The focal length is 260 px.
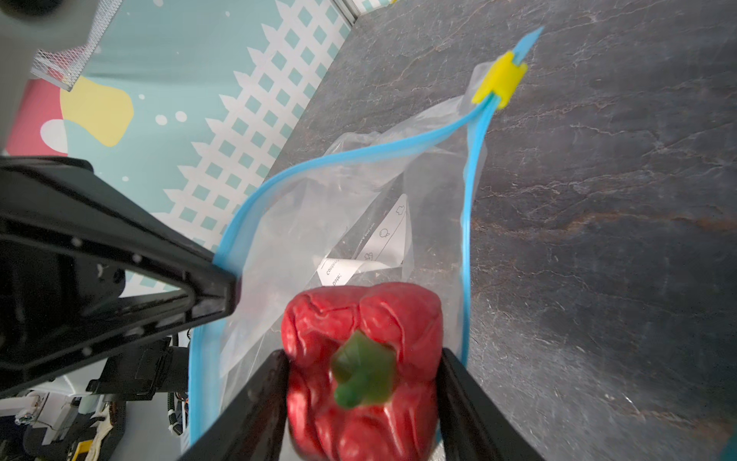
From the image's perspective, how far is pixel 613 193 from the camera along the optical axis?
181 millimetres

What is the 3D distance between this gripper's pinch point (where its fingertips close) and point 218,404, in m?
0.134

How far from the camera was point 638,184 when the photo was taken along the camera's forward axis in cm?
17.4

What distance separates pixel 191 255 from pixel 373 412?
8.0cm

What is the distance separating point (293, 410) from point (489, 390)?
0.542 feet

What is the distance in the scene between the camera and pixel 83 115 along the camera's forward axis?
0.490 metres

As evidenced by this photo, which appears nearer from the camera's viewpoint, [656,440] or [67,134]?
[656,440]

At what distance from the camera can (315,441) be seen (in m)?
0.076

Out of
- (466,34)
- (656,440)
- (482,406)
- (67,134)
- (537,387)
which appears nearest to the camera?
(482,406)

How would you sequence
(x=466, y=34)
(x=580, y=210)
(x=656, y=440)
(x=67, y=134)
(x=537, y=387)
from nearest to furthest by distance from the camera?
(x=656, y=440), (x=537, y=387), (x=580, y=210), (x=466, y=34), (x=67, y=134)

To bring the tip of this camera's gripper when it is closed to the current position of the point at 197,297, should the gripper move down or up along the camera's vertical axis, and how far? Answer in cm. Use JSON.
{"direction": "up", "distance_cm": 2.4}

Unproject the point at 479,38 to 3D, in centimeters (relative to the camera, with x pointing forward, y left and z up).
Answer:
(32.5, -14.9, 21.4)

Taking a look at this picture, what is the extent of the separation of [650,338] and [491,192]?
13.5cm

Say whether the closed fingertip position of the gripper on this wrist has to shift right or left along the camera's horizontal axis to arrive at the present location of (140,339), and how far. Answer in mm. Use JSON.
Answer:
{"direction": "left", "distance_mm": 78}

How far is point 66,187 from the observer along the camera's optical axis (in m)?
0.091

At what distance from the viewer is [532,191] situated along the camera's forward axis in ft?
0.710

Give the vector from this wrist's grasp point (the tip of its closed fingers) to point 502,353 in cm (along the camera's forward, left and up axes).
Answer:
(9.4, -10.4, -4.1)

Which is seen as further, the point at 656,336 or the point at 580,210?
the point at 580,210

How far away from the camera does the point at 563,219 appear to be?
0.194 metres

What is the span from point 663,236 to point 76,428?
1.110 metres

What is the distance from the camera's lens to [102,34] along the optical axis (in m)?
0.384

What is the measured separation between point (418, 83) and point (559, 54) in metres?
0.169

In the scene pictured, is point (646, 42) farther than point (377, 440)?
Yes

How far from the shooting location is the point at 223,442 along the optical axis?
0.061 m

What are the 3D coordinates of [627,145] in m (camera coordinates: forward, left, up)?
(0.186, -0.192, 0.050)

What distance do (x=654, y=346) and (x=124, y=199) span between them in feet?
0.893

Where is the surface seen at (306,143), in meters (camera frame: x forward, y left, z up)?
(0.550, 0.117, 0.153)
